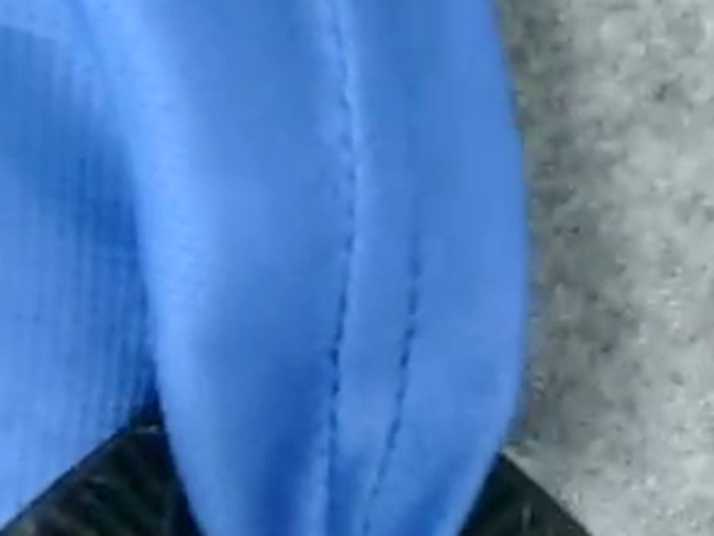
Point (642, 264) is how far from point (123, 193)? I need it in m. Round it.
Close to 0.06m.
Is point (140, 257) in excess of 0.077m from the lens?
yes
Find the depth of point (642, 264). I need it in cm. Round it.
The depth is 12cm.
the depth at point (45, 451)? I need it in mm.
Looks like 130mm.
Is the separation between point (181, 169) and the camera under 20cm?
yes
